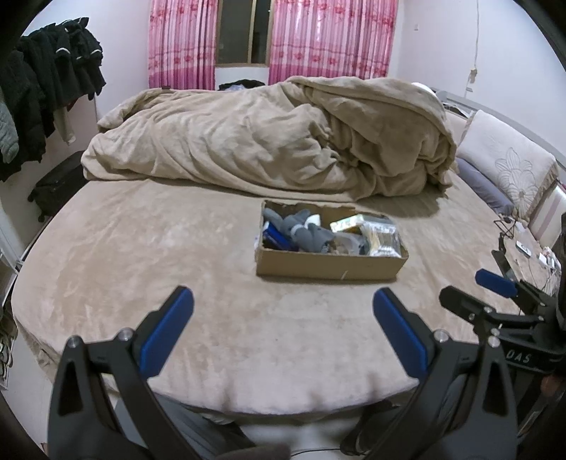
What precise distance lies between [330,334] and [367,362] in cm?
7.3

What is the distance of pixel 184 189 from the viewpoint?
0.52m

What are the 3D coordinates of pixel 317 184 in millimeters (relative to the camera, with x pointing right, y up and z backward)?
(90, 112, -527)

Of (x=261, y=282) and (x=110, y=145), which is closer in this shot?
(x=261, y=282)

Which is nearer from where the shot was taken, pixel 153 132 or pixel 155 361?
pixel 155 361

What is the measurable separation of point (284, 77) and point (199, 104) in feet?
7.01

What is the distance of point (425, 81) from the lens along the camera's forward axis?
157.9 centimetres

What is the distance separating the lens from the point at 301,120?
46.0 cm

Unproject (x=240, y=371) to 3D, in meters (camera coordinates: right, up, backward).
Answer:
(-0.054, -0.183, -0.235)

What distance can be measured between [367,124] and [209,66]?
8.467ft

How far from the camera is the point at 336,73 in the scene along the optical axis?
2148mm

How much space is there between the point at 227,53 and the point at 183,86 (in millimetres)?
703

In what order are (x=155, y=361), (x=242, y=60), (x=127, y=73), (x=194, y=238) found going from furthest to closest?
(x=242, y=60)
(x=127, y=73)
(x=194, y=238)
(x=155, y=361)

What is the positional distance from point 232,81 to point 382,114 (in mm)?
2626

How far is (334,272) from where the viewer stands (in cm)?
33.8

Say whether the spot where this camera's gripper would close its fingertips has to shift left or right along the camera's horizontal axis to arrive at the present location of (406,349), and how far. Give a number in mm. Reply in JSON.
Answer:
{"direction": "right", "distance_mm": 56}

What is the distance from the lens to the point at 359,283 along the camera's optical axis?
0.36 meters

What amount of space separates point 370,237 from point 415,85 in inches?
14.10

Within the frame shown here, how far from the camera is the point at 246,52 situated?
6.697 ft

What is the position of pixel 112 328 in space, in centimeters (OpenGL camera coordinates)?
(-25.8, -15.2, -23.0)

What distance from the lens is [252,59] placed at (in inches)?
83.59

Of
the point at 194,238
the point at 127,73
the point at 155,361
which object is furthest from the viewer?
the point at 127,73

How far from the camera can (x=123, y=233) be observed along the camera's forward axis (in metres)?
0.38

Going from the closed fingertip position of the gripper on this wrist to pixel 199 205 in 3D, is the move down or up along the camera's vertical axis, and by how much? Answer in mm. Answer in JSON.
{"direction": "up", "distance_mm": 90}

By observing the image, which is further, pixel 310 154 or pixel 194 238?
pixel 310 154

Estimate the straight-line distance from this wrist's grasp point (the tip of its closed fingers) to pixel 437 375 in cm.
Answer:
10.1

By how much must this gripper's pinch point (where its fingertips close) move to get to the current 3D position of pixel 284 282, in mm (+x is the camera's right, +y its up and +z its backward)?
(5, -50, -211)
